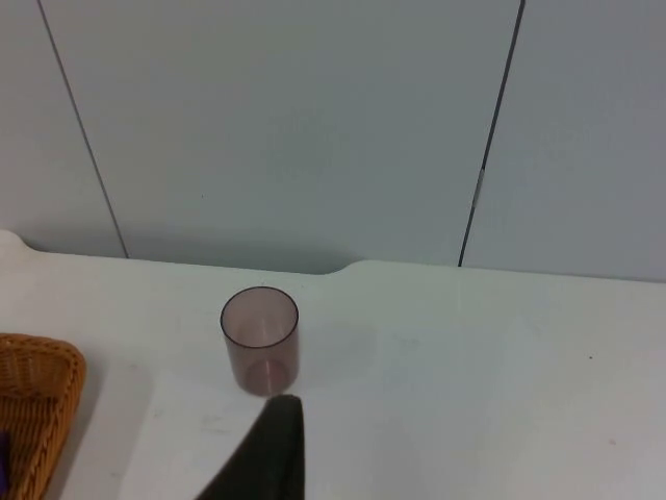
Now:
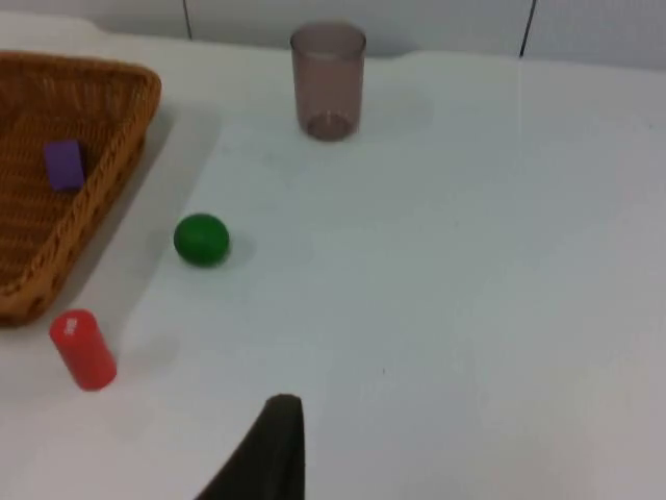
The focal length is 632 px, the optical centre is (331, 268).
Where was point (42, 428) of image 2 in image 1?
out of view
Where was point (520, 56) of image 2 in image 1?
[459, 266]
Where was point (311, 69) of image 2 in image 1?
[243, 352]
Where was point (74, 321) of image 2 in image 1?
out of view
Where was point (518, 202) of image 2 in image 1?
[461, 472]
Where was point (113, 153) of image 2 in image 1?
[35, 477]
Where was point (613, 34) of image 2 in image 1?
[546, 249]
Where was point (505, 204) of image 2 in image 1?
[448, 476]
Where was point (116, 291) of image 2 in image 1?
out of view
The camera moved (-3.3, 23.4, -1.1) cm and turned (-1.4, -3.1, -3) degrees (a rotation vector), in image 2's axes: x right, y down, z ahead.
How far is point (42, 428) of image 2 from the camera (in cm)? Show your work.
Same point in image 1: out of view, so can't triangulate
Estimated depth ≈ 42.7 cm
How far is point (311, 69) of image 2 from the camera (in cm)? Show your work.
Same point in image 1: (243, 352)
Lens distortion: small
Corrected for the turn = (243, 352) rotated by (1.4, 3.1, 3) degrees = (274, 332)
Disparity in y = 332 − 69 = 263 px
Pixels from centre = 332 − 268 = 64 px
Depth = (focal length × move down − pixels from centre × move ahead) / disparity = (632 × 23.4 − 64 × (-1.1)) / 263 = (14788.8 − (-70.4)) / 263 = 14859.2 / 263 = 56.5 cm
